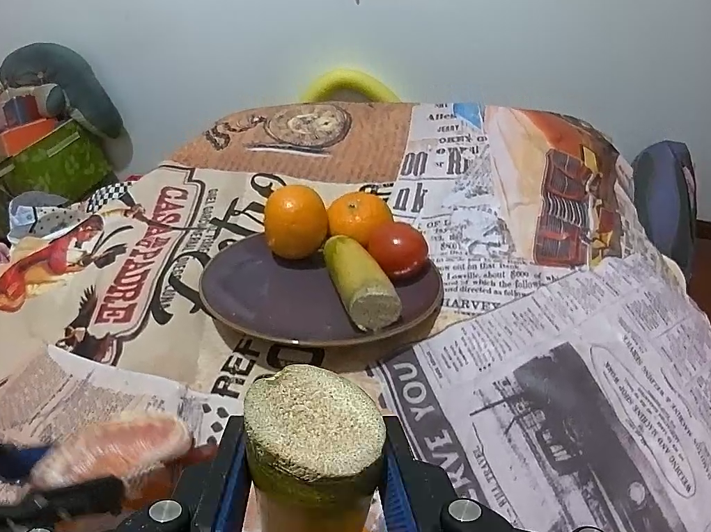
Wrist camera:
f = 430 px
Q: vertically in the picture, does the newspaper-print cloth at [571, 393] go down or up to reach the tomato at [397, 246]?
A: Up.
Q: Check this for me: is the small orange at [296, 224] narrower than 10 centimeters? Return a boolean.
A: True
Q: which way does the tomato at [397, 246] need to move to get to the plate at [258, 293]? left or right?
A: Left.
Q: To get to the newspaper-print cloth at [571, 393], which way along the depth axis does the small orange at [296, 224] move, closer to the camera or farther from it?
A: Closer.
Q: When the newspaper-print cloth at [571, 393] is moved to the plate at [258, 293], is the motion up or down in the image?
A: Up.
Q: Measured against the plate at [258, 293], does the newspaper-print cloth at [571, 393] sit left or right in the frame?
A: Right.
Q: If the newspaper-print cloth at [571, 393] were picked up and set down at the small orange at [296, 224], which way would it have moved across the image: left or right?
A: Left.
